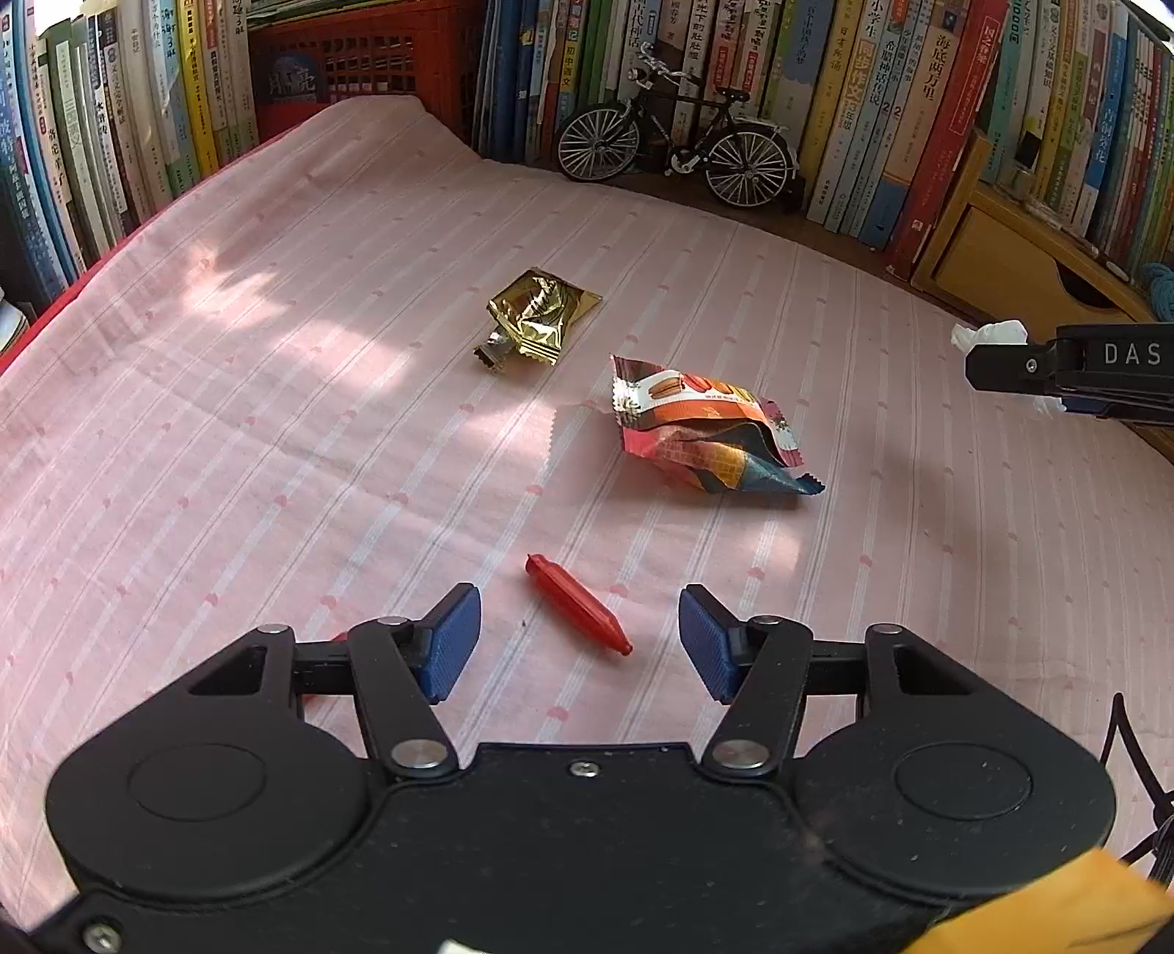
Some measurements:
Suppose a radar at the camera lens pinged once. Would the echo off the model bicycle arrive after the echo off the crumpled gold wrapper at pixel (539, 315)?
yes
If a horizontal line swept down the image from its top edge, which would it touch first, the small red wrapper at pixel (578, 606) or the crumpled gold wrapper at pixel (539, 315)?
the crumpled gold wrapper
